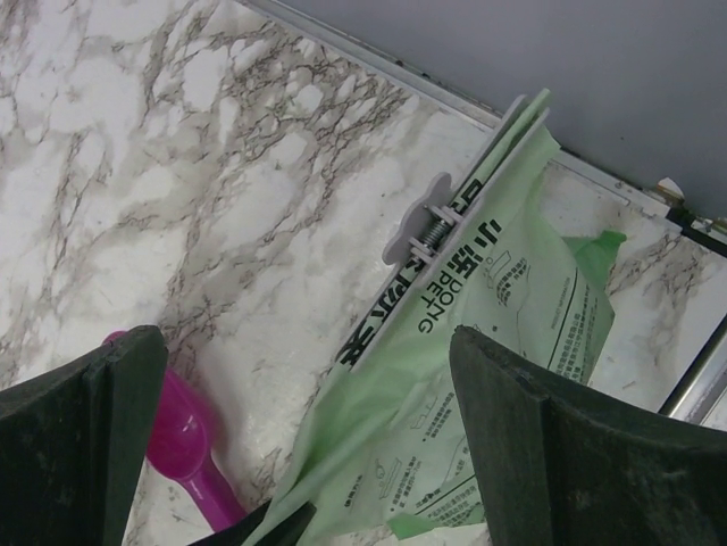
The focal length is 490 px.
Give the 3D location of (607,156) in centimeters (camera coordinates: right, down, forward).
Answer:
(17.8, -8.5, 37.6)

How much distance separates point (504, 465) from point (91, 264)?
42.1 cm

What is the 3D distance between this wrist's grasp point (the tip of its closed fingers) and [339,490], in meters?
0.141

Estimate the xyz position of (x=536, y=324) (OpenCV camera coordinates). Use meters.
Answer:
(0.092, 0.028, 0.272)

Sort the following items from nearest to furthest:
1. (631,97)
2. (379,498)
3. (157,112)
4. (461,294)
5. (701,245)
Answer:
(461,294), (379,498), (631,97), (701,245), (157,112)

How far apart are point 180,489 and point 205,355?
11.5 centimetres

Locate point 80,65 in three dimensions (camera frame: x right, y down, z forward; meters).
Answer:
(-0.264, -0.193, 0.436)

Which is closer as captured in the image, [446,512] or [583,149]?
[446,512]

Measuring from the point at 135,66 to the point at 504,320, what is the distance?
385 mm

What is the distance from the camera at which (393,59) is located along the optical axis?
409mm

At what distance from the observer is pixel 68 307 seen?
1.393 feet

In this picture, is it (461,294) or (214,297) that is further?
(214,297)

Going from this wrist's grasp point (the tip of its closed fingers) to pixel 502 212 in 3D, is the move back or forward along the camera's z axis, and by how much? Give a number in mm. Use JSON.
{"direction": "forward", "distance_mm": 90}

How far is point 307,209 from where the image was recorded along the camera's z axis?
39.8 cm

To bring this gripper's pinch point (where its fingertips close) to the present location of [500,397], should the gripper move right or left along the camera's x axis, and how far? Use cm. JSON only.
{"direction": "right", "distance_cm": 4.7}

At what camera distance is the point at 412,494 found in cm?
28.0

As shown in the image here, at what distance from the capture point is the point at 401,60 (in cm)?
41.2

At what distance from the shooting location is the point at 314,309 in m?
0.392

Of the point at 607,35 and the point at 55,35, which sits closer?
the point at 607,35

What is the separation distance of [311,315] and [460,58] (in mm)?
224

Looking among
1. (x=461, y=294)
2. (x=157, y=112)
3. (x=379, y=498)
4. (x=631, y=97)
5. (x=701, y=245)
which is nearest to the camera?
(x=461, y=294)

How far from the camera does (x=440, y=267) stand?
0.233m

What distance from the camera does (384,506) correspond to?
0.908 feet

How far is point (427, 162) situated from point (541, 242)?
0.471 feet

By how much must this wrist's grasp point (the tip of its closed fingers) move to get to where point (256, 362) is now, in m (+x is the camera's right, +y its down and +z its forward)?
(-0.070, 0.053, 0.249)

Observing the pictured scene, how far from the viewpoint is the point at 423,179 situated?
38.5cm

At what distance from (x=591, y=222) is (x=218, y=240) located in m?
0.288
